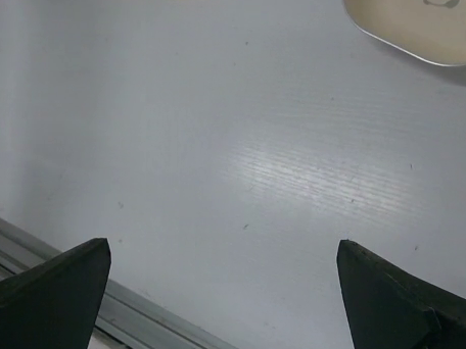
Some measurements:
Report the distance the cream rounded-square plate at 451,11 lies ahead of the fingertips along the gripper's heading. Report lengths in centimeters. Number only.
22.2
Looking at the image, is the cream rounded-square plate at 451,11 situated on the gripper's left or right?
right
